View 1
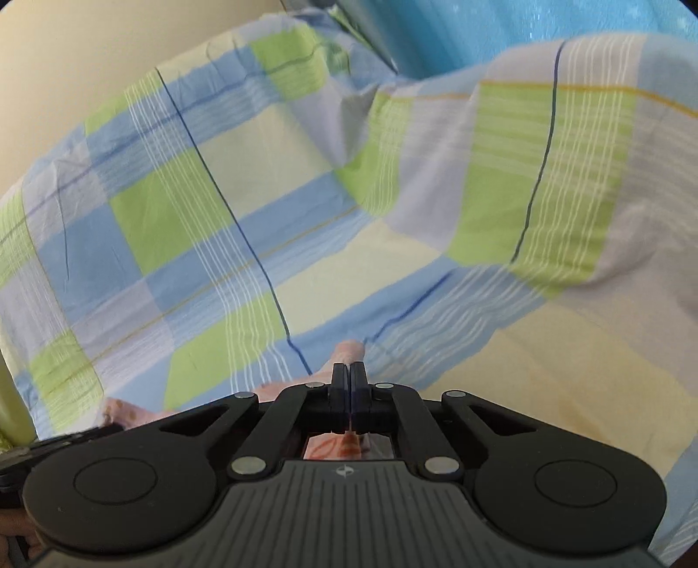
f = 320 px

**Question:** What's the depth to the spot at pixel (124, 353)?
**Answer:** 456 mm

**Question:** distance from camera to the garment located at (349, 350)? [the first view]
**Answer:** 167 mm

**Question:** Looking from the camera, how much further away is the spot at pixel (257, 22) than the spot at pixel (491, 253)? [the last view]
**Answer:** 192 mm

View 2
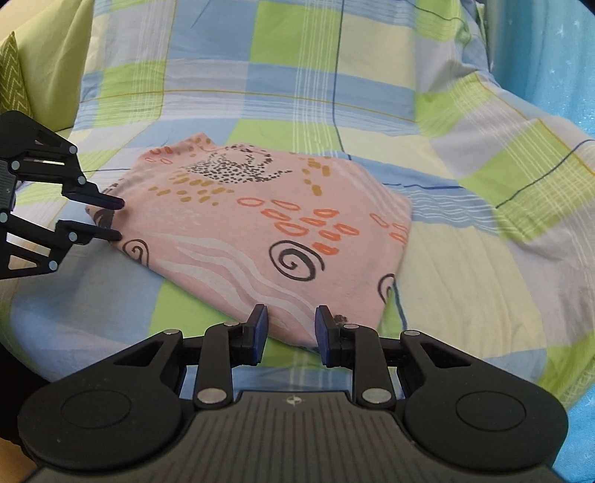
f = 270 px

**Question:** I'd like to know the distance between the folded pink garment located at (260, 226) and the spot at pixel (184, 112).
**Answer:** 438 mm

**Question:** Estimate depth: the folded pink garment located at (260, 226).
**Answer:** 214 mm

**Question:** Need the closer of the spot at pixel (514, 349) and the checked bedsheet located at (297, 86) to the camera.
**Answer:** the spot at pixel (514, 349)

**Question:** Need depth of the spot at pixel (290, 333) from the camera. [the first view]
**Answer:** 343 mm

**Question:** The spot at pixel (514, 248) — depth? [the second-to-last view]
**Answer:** 250 mm

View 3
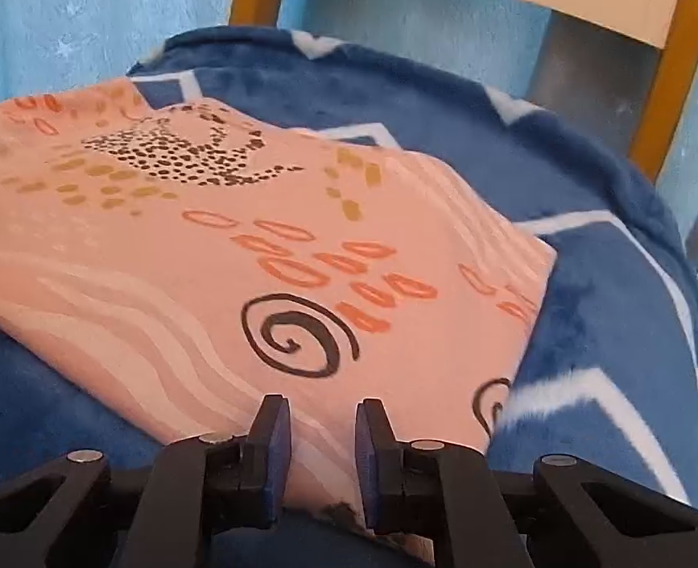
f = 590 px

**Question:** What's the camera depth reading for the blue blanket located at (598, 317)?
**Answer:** 265 mm

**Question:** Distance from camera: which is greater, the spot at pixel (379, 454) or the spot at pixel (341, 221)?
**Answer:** the spot at pixel (341, 221)

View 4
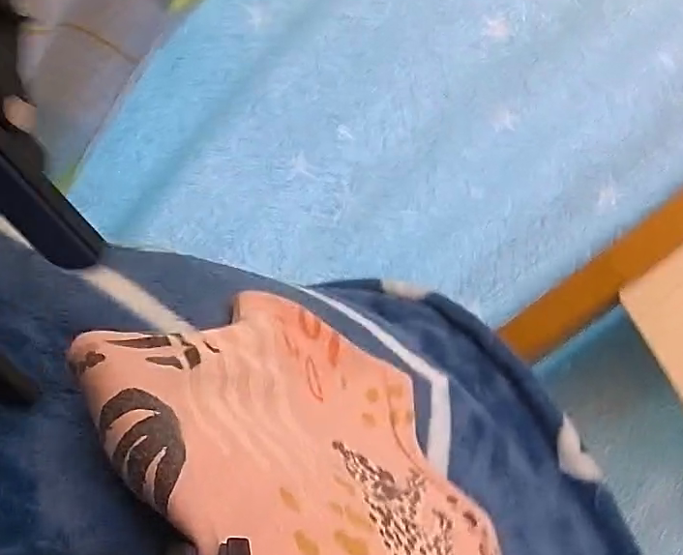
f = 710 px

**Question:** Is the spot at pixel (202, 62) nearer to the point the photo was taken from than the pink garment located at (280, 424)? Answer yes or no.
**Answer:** no

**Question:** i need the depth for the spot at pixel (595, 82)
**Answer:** 470 mm

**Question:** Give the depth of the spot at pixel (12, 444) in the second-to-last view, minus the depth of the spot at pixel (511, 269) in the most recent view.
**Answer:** -355 mm

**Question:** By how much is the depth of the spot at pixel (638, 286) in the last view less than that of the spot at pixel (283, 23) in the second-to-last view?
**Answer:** 81 mm

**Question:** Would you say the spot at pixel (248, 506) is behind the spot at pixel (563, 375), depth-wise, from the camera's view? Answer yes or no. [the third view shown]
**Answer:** no

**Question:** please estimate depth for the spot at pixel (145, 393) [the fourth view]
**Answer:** 182 mm

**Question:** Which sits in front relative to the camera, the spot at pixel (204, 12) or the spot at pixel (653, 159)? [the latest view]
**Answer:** the spot at pixel (653, 159)

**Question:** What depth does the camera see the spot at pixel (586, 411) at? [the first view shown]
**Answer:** 131 mm

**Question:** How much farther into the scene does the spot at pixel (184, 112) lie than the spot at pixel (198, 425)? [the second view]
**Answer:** 447 mm

